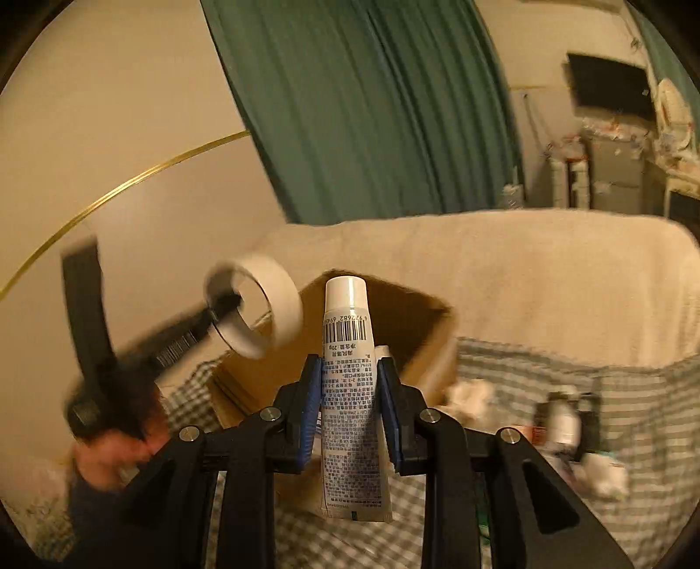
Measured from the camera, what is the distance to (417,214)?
6.854 ft

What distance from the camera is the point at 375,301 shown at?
0.383 m

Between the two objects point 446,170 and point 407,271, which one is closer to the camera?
point 407,271

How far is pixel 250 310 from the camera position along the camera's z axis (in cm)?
64.2

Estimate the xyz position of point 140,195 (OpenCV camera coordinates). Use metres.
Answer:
(-0.672, -0.316, 0.633)

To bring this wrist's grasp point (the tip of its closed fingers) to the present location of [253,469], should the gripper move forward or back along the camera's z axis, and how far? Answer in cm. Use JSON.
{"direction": "back", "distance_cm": 7.5}

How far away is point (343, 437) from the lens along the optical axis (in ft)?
0.324

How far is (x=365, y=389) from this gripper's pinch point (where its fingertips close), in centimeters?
2.4

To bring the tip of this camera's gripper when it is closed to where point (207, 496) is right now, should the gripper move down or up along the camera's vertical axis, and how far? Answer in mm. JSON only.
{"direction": "down", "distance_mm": 19}

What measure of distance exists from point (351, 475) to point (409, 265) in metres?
0.485

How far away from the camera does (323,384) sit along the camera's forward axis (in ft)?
0.365

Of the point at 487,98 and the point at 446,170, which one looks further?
the point at 446,170

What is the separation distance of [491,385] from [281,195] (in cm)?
101.3

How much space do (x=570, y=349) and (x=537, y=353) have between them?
0.198ft

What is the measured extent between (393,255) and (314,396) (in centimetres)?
51.5

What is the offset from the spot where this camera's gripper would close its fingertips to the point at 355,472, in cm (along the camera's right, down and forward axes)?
(0.1, 3.5, -3.8)

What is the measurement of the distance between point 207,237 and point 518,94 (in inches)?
84.00

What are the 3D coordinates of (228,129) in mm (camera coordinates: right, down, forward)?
(-459, -624, 811)

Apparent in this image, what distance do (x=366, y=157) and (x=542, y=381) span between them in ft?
5.025

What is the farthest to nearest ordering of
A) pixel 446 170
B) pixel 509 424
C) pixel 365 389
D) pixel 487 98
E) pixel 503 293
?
pixel 446 170, pixel 487 98, pixel 503 293, pixel 509 424, pixel 365 389

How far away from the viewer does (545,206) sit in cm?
160.9

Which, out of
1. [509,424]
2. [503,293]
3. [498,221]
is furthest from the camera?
[498,221]

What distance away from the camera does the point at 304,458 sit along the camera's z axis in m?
0.068

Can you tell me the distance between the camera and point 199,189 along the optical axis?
2.557 ft

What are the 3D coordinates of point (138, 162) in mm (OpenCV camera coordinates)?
(-687, -429, 598)

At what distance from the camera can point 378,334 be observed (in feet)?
1.433

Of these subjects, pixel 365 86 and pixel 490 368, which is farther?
pixel 365 86
